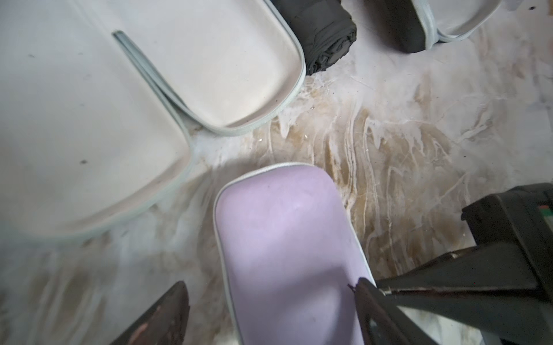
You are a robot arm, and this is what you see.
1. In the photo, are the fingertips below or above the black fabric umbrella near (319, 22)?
below
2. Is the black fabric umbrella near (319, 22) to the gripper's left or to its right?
right
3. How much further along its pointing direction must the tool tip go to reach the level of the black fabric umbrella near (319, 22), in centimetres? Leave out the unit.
11.6
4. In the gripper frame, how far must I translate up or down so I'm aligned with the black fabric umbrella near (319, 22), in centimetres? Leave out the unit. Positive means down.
-12.1
